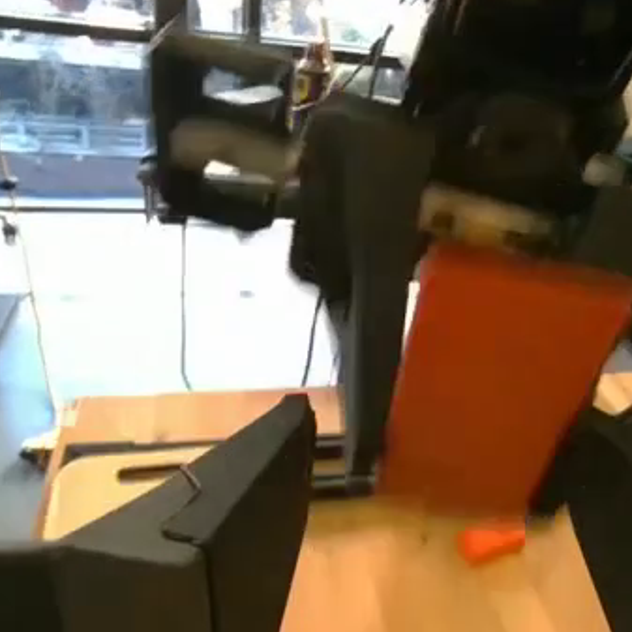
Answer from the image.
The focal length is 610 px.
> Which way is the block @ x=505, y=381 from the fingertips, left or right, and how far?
Right 1.0 centimeters.
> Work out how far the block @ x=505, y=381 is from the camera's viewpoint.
9.6 centimeters.
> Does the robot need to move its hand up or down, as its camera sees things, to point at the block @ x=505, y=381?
Up.
